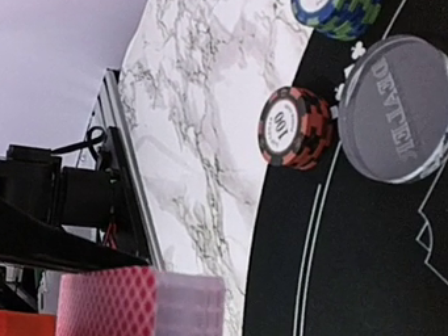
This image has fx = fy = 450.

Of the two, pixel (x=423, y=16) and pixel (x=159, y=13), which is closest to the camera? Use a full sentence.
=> Between pixel (x=159, y=13) and pixel (x=423, y=16), the nearer to the camera turns out to be pixel (x=423, y=16).
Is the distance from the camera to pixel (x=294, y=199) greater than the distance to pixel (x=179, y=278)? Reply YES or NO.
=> YES
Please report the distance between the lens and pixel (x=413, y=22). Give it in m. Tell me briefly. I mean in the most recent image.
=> The range from the camera to pixel (x=413, y=22) is 0.177 m.
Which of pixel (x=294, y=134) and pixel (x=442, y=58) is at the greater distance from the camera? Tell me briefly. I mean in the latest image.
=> For pixel (x=294, y=134) versus pixel (x=442, y=58), the deeper object is pixel (x=294, y=134).
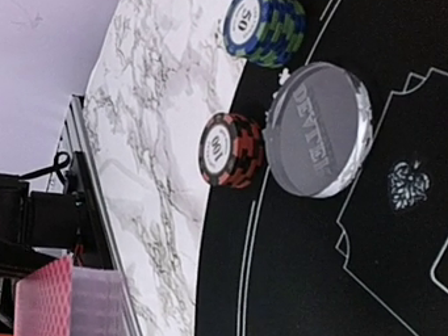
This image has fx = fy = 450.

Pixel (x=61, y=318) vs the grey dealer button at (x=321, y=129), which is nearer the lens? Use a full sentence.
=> Comparing pixel (x=61, y=318) with the grey dealer button at (x=321, y=129), the nearer to the camera is pixel (x=61, y=318).
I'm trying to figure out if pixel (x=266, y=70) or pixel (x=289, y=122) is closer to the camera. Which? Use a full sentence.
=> Of pixel (x=266, y=70) and pixel (x=289, y=122), the shallower in depth is pixel (x=289, y=122).
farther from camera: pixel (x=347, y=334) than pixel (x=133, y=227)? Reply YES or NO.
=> NO
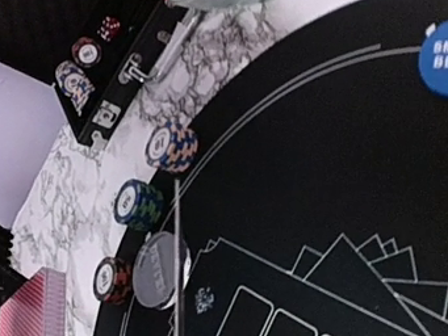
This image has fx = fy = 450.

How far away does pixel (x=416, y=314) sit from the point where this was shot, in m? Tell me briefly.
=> Pixel (x=416, y=314) lies at roughly 0.195 m from the camera.
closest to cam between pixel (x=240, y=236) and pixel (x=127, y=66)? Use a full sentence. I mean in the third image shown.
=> Between pixel (x=240, y=236) and pixel (x=127, y=66), the one more in the foreground is pixel (x=240, y=236).
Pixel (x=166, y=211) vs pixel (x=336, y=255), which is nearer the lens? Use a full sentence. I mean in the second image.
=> Measured from the camera, the closer of pixel (x=166, y=211) and pixel (x=336, y=255) is pixel (x=336, y=255).
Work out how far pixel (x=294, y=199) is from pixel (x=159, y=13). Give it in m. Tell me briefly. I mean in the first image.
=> The Euclidean distance from pixel (x=294, y=199) to pixel (x=159, y=13) measures 0.306 m.
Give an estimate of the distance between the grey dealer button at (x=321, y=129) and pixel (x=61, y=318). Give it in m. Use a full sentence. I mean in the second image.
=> distance from the grey dealer button at (x=321, y=129) to pixel (x=61, y=318) is roughly 0.137 m
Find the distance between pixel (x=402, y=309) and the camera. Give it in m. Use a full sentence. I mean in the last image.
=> Judging by eye, pixel (x=402, y=309) is 0.201 m from the camera.
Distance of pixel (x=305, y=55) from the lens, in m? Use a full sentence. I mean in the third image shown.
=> The estimated depth of pixel (x=305, y=55) from the camera is 0.313 m.
